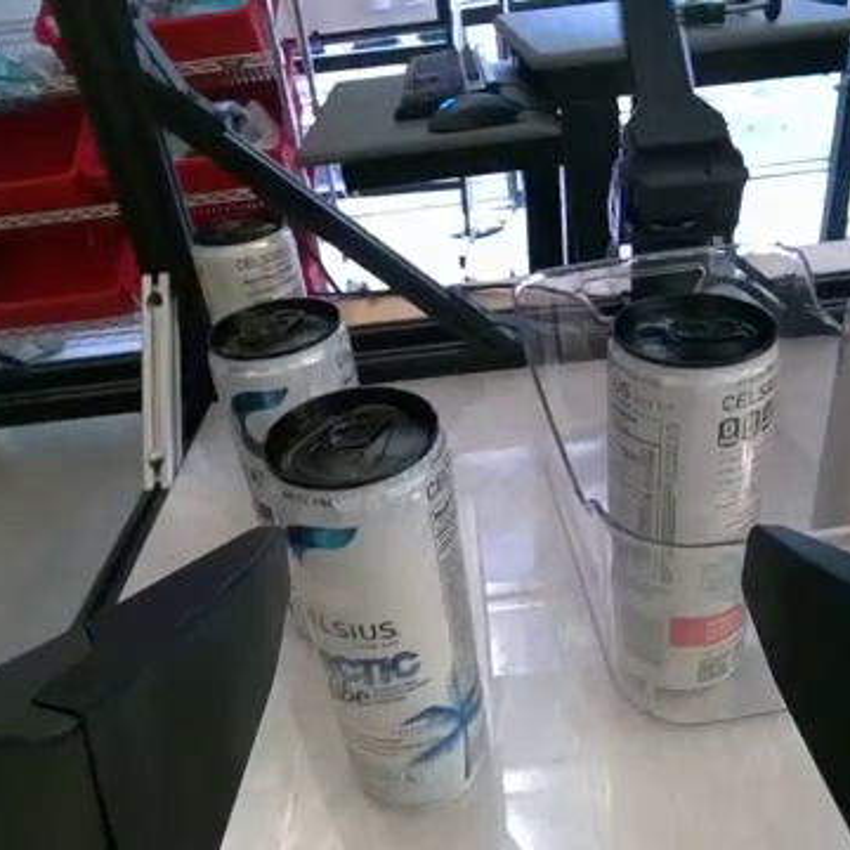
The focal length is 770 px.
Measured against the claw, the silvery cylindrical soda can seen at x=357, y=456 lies left.
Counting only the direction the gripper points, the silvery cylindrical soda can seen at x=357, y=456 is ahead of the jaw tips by 11.7 cm.
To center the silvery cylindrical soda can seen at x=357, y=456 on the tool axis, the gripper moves 3.9 cm left and 3.4 cm down.
